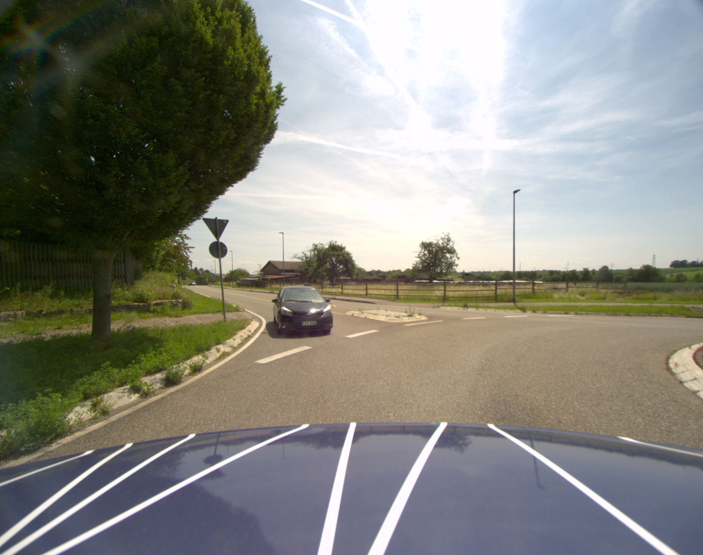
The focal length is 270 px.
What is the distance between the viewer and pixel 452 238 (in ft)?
128

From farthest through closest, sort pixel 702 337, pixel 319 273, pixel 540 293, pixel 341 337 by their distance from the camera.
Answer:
pixel 319 273, pixel 540 293, pixel 702 337, pixel 341 337

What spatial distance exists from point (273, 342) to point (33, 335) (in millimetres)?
7092

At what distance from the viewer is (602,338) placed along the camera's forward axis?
28.0 ft

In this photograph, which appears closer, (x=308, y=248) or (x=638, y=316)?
(x=638, y=316)

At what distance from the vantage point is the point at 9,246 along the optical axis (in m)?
10.4

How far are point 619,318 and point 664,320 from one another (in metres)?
2.03

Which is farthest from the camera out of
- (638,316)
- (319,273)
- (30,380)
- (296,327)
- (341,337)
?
(319,273)

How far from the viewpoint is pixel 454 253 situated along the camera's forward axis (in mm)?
37080

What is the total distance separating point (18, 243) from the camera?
419 inches

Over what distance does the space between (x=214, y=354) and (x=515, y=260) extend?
68.4ft

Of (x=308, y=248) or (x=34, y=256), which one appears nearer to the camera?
(x=34, y=256)

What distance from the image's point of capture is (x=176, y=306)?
13.2 metres

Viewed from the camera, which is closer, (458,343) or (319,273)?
(458,343)

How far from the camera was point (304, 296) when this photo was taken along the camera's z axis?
9.37 meters

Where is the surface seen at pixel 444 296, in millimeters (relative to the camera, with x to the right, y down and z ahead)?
(7509, 1541, 21475)

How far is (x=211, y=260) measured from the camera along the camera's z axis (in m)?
9.05

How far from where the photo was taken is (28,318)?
9227 millimetres

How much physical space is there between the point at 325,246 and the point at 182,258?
22.7 m

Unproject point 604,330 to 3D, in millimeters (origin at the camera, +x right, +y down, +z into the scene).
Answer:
(9894, 2073, 10299)

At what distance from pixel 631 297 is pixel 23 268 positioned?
36.4 meters

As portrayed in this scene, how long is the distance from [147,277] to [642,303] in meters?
32.8

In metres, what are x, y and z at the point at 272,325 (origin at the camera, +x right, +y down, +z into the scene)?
(-3.19, 1.94, 10.71)
